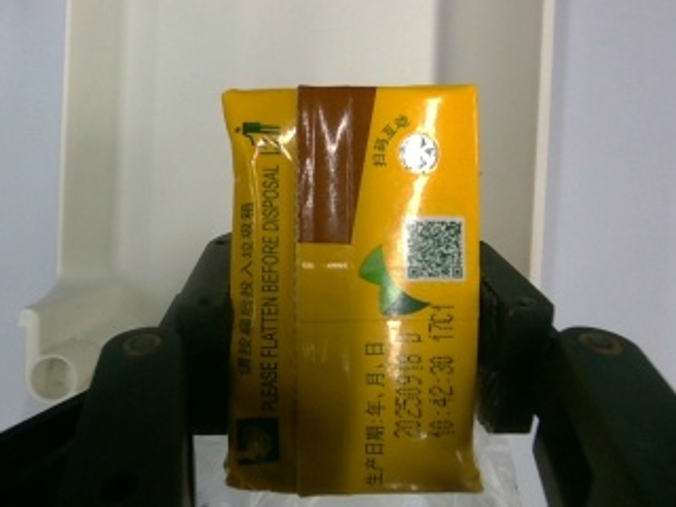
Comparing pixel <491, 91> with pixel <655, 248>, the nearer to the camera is pixel <491, 91>.
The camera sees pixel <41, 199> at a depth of 24 cm.
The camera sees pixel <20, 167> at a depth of 24 cm.
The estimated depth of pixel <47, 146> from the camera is 24 cm.
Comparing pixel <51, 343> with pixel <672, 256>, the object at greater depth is pixel <672, 256>.
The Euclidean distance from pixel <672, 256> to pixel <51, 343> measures 32 cm.
